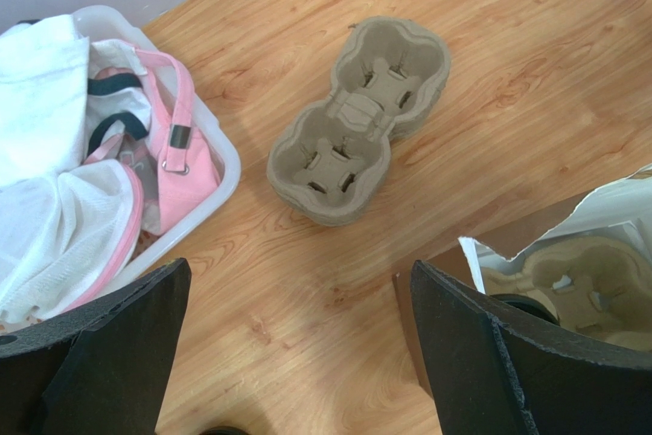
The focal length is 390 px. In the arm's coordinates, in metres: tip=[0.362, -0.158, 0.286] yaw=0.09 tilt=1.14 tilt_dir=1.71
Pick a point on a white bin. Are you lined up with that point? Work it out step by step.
White bin: pixel (223, 166)
Spot straight below the gripper: (332, 306)
Offset right in the image ≈ -0.094 m
Offset up in the image ≈ 0.120 m
Image right, in the arm's axes = (cos(yaw), sin(yaw)) = (cos(0.09), sin(0.09)) = (0.996, 0.090)
Image up, in the arm's axes = (-sin(yaw), cos(yaw)) = (-0.090, 0.996)
Move = offset right * image right + offset up * image up = -0.094 * (0.996, 0.090) + 0.120 * (-0.090, 0.996) = (-0.104, 0.111) m
Goal = tip + move = (0.362, -0.158) + (-0.104, 0.111) = (0.258, -0.047) m
Distance to move = sqrt((-0.104)^2 + 0.111^2) = 0.152 m
Lined up (within 0.02 m)? 0.152 >= 0.02, so no
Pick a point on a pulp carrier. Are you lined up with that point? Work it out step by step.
Pulp carrier: pixel (585, 290)
Spot straight below the gripper: (332, 306)
Offset right in the image ≈ 0.246 m
Offset up in the image ≈ 0.014 m
Image right, in the arm's axes = (cos(yaw), sin(yaw)) = (cos(0.09), sin(0.09)) = (0.996, 0.090)
Image up, in the arm's axes = (-sin(yaw), cos(yaw)) = (-0.090, 0.996)
Move = offset right * image right + offset up * image up = 0.246 * (0.996, 0.090) + 0.014 * (-0.090, 0.996) = (0.244, 0.036) m
Goal = tip + move = (0.362, -0.158) + (0.244, 0.036) = (0.606, -0.122) m
Distance to move = sqrt(0.244^2 + 0.036^2) = 0.247 m
Lined up (within 0.02 m)? 0.247 >= 0.02, so no
